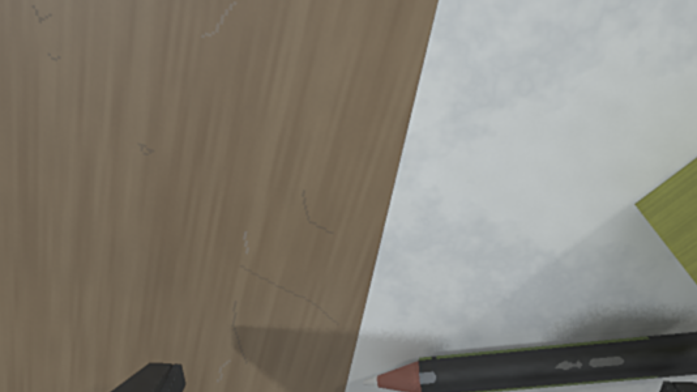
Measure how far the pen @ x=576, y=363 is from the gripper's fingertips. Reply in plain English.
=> 34 mm in a straight line.
